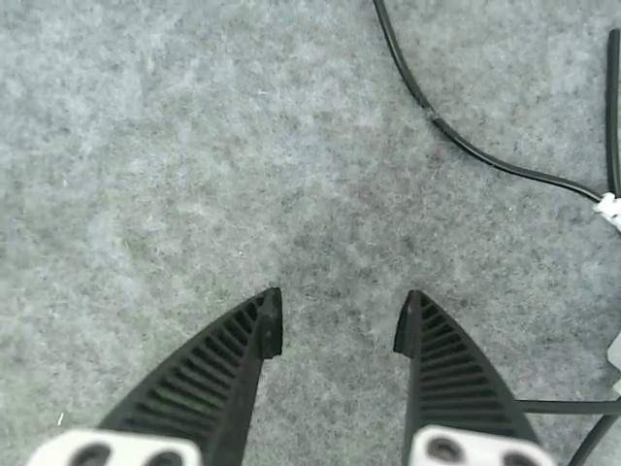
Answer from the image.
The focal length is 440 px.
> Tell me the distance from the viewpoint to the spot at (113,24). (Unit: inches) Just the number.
6.6
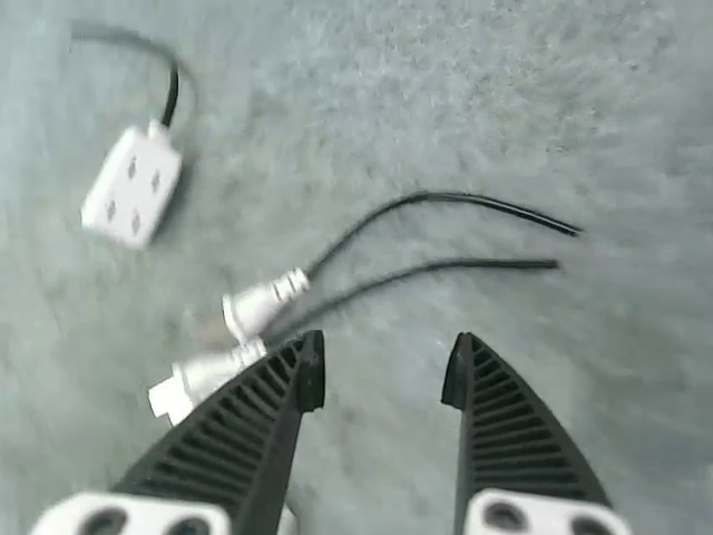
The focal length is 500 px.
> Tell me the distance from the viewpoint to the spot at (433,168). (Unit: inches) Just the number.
9.8
